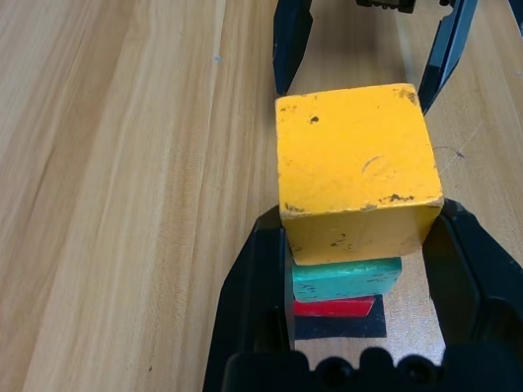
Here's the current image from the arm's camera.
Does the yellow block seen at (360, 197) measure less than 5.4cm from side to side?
yes
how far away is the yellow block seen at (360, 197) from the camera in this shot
9.9cm
